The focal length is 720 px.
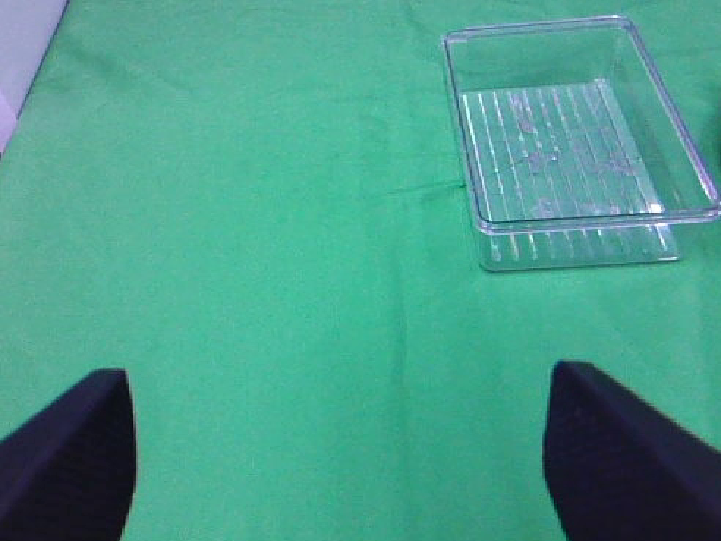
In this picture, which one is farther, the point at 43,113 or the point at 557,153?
the point at 43,113

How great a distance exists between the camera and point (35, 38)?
1.962 feet

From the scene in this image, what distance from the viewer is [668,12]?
594 millimetres

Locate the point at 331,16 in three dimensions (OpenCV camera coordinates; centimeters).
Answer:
(-2.5, -22.2, 62.0)

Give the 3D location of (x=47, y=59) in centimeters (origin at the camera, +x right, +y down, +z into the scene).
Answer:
(-26.8, -18.1, 60.6)

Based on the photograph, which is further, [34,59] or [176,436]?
[34,59]

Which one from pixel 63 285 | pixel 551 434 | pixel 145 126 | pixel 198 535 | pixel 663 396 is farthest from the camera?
pixel 145 126

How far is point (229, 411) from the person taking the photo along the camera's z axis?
397mm

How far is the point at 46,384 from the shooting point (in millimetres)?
413

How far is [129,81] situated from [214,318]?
10.06 inches

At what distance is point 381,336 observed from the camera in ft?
1.379

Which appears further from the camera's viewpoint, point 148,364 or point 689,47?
point 689,47

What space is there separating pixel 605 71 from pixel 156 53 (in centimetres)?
36.4

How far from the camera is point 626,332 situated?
0.414 m

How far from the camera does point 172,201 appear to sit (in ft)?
1.624

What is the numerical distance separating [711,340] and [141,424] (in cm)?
31.4

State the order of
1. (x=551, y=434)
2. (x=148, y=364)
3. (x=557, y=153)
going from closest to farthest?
1. (x=551, y=434)
2. (x=148, y=364)
3. (x=557, y=153)

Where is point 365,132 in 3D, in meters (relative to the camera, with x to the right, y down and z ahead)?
(0.004, -0.101, 0.527)

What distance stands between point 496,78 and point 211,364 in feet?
0.993

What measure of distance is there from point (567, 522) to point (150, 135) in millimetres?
484

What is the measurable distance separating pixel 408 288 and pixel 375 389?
0.230 ft

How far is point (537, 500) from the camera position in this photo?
361mm

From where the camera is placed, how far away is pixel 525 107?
0.531 metres
